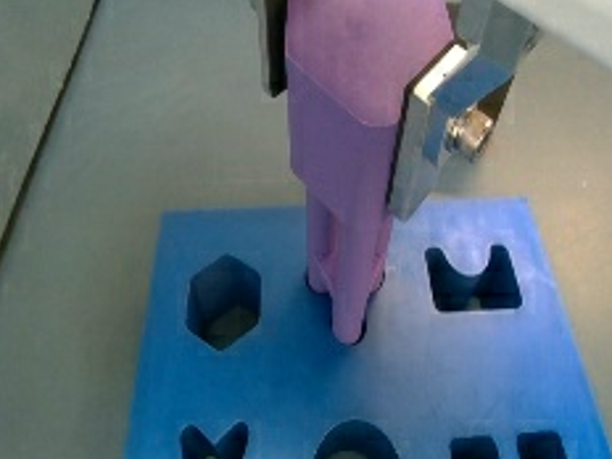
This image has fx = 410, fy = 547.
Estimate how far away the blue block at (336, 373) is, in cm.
20.7
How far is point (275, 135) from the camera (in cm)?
34.5
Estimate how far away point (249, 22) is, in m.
0.412
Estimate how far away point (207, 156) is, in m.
0.333
